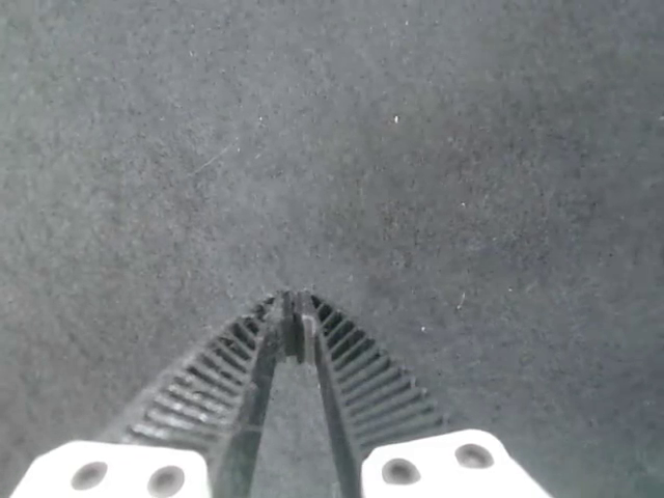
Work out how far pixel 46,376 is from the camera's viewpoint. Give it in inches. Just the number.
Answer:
6.6
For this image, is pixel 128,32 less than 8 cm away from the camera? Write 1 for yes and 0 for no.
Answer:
0
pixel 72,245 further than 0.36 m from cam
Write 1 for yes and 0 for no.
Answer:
0
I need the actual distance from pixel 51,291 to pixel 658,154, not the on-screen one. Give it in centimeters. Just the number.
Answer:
19.2
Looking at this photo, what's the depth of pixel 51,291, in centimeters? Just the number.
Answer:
16.4
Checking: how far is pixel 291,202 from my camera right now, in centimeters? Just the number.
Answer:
14.5
